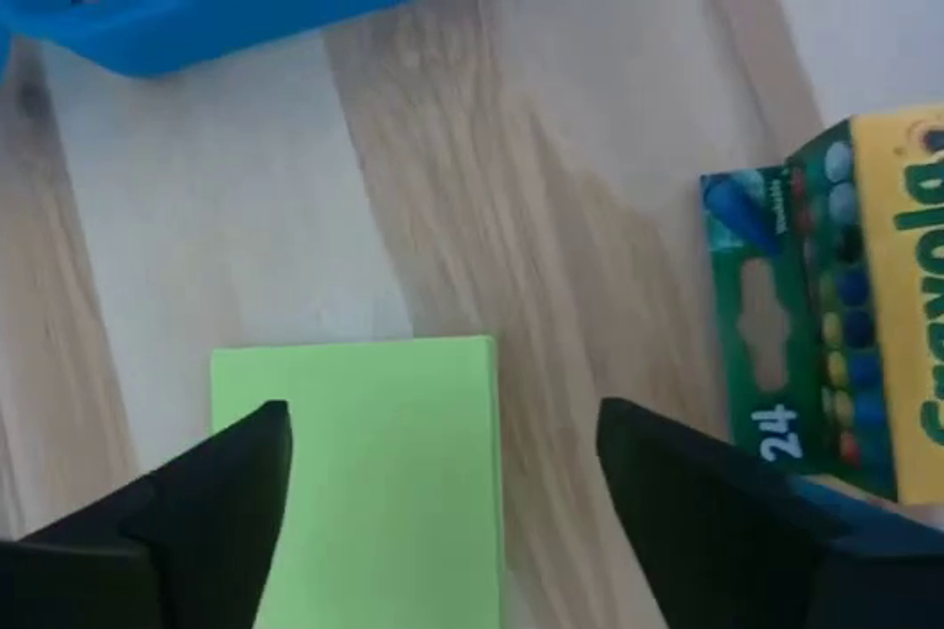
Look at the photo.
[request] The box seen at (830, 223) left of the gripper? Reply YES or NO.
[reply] NO
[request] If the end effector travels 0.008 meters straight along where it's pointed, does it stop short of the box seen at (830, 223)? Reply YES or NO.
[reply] YES
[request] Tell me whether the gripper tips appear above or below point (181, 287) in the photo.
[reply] below
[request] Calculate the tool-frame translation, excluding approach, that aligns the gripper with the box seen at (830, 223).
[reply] 0.078 meters right / 0.036 meters up
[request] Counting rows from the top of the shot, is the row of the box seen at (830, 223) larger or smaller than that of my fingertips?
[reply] smaller
